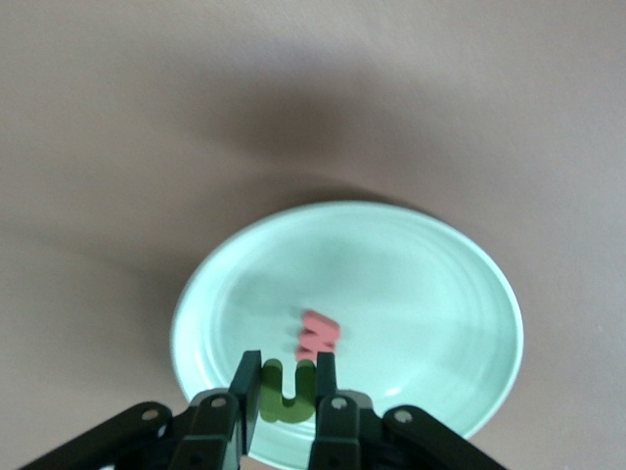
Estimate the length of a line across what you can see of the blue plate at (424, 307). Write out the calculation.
True size: about 18.1 cm
Edges: (186, 287), (522, 334)
Size in pixels = sqrt((522 - 186)^2 + (334 - 287)^2) = 339 px
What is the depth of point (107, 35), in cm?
17.4
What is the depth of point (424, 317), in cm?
22.9
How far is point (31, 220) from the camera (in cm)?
21.3
